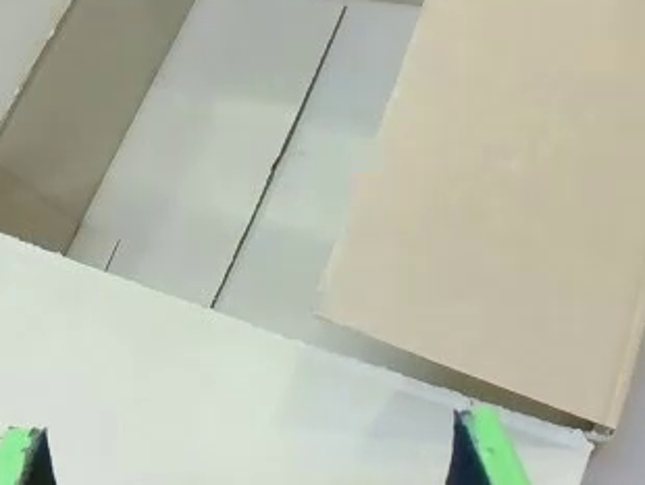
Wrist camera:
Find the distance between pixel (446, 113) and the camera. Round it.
29 cm
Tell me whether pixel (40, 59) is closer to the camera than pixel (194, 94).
Yes
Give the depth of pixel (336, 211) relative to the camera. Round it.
44 cm
